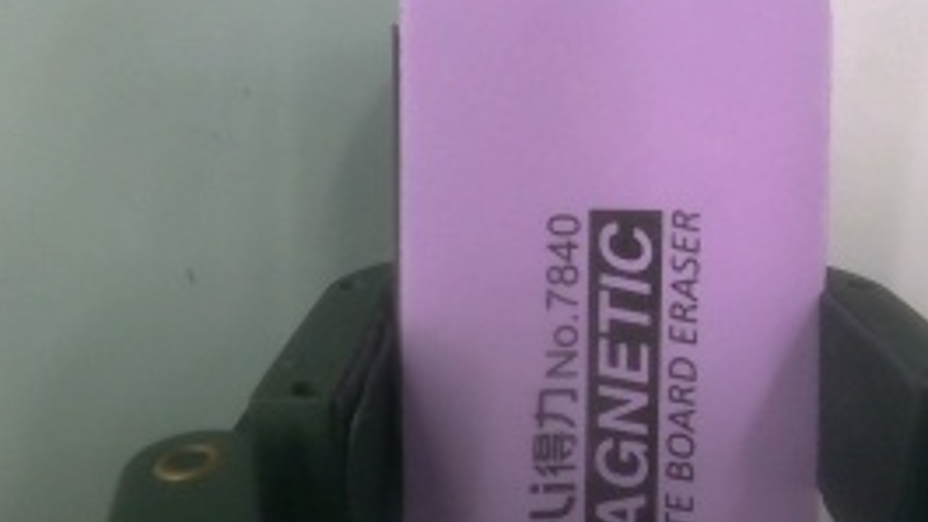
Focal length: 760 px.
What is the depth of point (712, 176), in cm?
8.0
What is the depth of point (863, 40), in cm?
19.0
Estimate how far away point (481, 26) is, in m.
0.08
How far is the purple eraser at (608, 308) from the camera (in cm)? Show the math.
Real size ≈ 4.4 cm
Opposite edges: (400, 308), (814, 308)
Size in the image = 814 − 400 = 414 px
Depth = focal length × real size / size in the image = 760 × 4.4 / 414 = 8.1 cm
